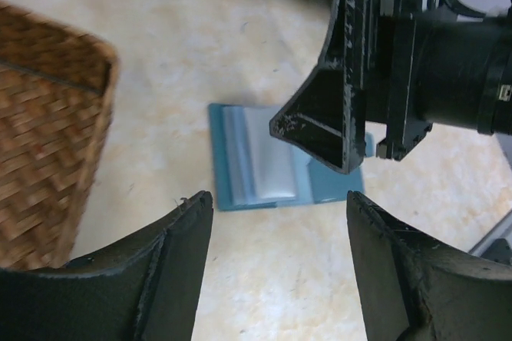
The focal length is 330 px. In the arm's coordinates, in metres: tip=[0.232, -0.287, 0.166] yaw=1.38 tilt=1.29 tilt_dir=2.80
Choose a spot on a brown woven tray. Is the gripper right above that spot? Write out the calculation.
Brown woven tray: pixel (32, 70)
Spot straight below the gripper: (191, 240)
Offset right in the picture: about -0.135 m
Offset up in the picture: about 0.113 m
Picture right, in the arm's axes = (cos(yaw), sin(yaw)) = (cos(1.38), sin(1.38)) = (0.190, 0.982)
Picture up, in the arm's axes = (-sin(yaw), cos(yaw)) = (-0.982, 0.190)
Move = offset right * picture right + offset up * picture up = -0.135 * (0.190, 0.982) + 0.113 * (-0.982, 0.190) = (-0.137, -0.111) m
Target = tip + move = (0.232, -0.287) + (-0.137, -0.111) = (0.095, -0.398) m
Length of the move = sqrt((-0.137)^2 + (-0.111)^2) = 0.176 m
Lined up (within 0.02 m)? 0.176 >= 0.02, so no
